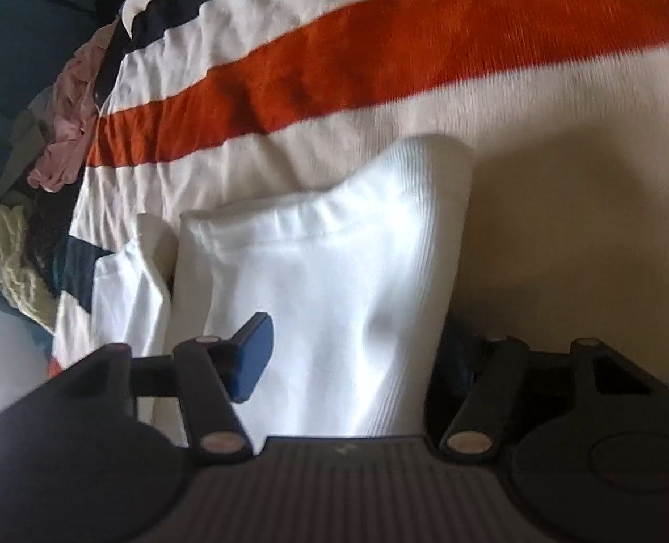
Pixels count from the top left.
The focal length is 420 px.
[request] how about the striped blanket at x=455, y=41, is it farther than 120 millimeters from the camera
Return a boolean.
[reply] true
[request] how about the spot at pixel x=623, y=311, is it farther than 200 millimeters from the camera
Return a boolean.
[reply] false
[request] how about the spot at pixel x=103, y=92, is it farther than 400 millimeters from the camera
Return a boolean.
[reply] true
